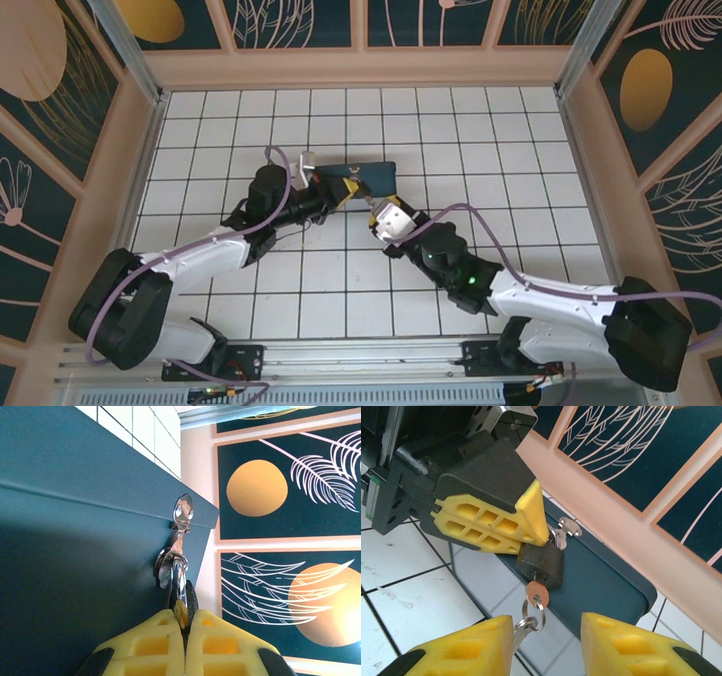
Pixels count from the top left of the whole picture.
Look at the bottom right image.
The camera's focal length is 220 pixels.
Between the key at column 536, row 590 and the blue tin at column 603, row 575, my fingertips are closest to the key.
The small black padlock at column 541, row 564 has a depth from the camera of 13.4 cm.
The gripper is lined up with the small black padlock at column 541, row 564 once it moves 0.2 cm left and 0.1 cm up.
